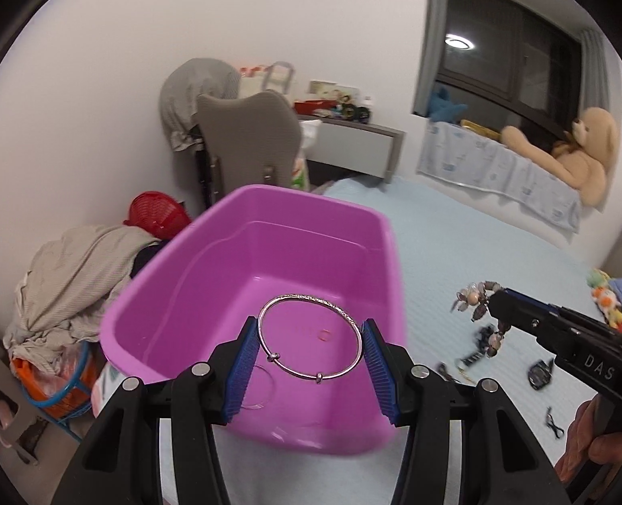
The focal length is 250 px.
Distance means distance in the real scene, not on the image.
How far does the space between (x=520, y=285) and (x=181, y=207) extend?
1.27m

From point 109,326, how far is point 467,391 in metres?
0.24

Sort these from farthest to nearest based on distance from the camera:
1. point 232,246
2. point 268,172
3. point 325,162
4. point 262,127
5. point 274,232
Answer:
point 325,162 → point 268,172 → point 262,127 → point 274,232 → point 232,246

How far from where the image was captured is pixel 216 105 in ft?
2.22

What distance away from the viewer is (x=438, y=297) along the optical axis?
509 mm

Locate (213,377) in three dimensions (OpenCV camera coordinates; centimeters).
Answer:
(-3.4, 4.4, 7.4)

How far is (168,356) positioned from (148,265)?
0.11m

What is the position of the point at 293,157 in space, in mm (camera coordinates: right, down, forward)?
(-56, -314, 771)

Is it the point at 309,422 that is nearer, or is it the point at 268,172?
the point at 309,422

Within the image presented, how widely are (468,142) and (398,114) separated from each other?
0.41 meters

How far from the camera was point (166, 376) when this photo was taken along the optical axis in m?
0.23

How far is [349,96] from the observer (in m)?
1.17

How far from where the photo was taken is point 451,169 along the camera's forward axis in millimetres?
1141

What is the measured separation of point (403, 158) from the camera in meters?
1.25

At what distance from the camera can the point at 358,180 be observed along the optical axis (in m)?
1.06

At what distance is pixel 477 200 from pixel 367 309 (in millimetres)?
1265

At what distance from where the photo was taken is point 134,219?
871 millimetres

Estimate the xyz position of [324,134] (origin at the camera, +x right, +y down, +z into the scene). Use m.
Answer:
(0.057, -0.505, 0.966)

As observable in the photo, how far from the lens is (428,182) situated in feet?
4.09

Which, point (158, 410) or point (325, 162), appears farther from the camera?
point (325, 162)

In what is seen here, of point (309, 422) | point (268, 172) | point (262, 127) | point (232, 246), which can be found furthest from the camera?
point (268, 172)

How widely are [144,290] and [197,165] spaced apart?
102.8cm
